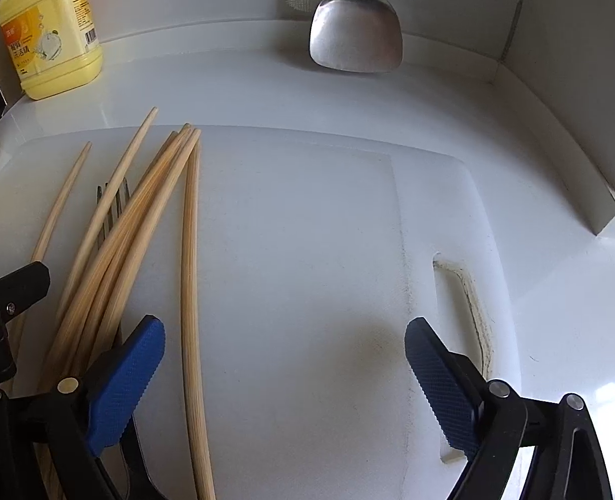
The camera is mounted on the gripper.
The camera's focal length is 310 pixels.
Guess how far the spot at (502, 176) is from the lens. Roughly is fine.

205 mm

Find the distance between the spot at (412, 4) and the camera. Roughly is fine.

268 mm

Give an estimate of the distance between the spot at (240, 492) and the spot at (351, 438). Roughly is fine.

45 mm

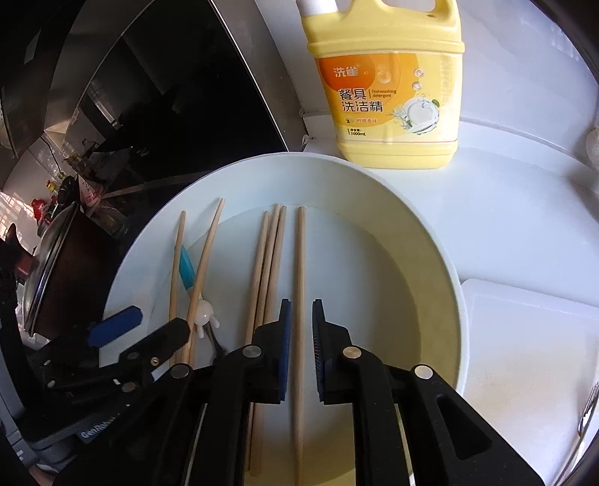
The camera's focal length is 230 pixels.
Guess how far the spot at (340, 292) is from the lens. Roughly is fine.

166 mm

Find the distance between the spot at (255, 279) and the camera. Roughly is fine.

189 mm

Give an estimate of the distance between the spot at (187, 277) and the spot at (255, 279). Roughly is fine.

65 mm

